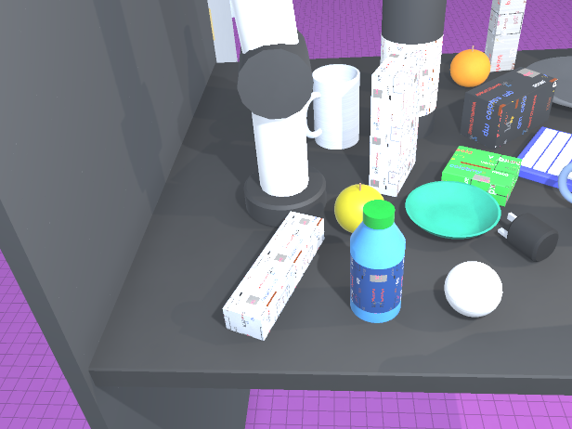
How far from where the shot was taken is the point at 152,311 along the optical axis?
621mm

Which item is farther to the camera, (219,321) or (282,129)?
(282,129)

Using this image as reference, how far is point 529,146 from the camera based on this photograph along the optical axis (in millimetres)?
804

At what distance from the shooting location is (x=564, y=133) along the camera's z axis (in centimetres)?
81.9

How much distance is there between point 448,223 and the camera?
698 millimetres

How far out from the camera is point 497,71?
3.392ft

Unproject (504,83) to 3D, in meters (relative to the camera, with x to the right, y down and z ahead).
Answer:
(0.330, -0.199, 0.839)

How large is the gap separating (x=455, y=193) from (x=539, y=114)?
24.3 cm

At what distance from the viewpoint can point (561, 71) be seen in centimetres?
99.8

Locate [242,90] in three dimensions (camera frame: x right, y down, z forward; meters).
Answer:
(-0.047, -0.136, 0.606)

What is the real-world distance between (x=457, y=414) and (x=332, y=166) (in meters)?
0.943

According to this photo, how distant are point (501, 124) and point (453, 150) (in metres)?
0.076

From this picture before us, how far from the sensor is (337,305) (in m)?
0.609

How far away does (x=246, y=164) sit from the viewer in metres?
0.844

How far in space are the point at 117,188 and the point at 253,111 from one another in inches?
7.16
